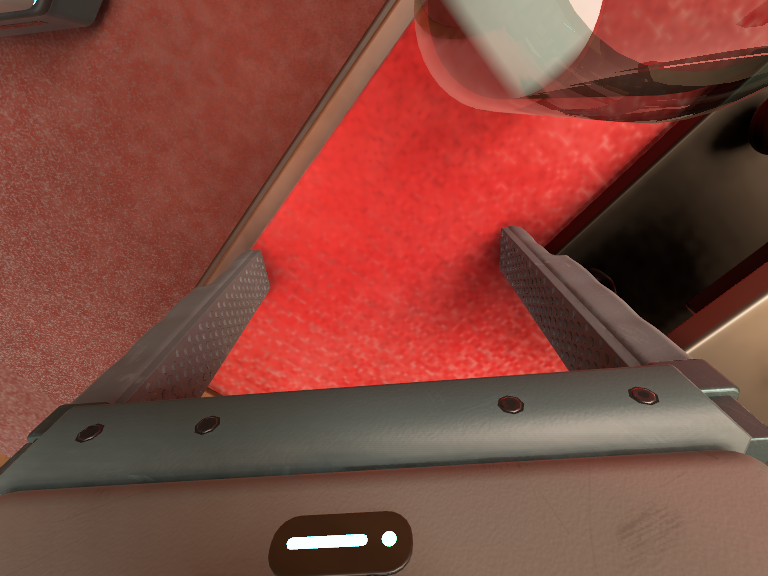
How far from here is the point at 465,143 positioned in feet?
0.598

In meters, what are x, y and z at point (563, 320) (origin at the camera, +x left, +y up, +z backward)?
(-0.061, -0.011, -0.128)

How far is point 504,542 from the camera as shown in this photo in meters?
0.048

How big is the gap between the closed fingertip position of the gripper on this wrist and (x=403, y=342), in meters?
0.057

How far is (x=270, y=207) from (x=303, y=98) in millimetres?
769

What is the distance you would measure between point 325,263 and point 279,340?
60 millimetres

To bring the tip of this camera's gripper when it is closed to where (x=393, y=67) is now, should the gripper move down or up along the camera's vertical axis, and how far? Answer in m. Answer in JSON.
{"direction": "up", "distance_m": 0.082}

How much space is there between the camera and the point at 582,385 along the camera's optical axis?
0.240ft

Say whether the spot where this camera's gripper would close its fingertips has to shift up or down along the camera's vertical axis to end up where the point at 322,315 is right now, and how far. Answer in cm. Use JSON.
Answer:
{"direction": "down", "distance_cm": 3.2}

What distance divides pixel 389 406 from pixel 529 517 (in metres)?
0.030

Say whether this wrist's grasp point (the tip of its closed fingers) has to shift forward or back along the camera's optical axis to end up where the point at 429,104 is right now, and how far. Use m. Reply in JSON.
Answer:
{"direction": "back", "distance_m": 0.033}

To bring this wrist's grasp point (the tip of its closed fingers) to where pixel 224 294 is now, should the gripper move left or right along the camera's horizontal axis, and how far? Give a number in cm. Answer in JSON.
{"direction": "left", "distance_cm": 6.6}

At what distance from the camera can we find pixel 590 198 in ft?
0.636

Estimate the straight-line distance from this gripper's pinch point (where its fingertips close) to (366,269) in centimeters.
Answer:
1.1

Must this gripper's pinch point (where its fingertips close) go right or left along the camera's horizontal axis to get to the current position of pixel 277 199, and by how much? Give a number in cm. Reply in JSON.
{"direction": "left", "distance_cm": 5.4}

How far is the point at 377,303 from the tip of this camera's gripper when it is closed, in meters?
0.028

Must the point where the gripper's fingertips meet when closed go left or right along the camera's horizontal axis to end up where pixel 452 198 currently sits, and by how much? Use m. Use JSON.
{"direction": "right", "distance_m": 0.037}

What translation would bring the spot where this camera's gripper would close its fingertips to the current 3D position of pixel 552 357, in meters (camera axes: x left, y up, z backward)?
(-0.108, -0.060, -0.030)

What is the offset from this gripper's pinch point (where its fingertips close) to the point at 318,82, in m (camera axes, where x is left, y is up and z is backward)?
(0.144, 0.441, -0.631)

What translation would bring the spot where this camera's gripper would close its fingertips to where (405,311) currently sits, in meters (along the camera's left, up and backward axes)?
(-0.014, -0.030, -0.016)
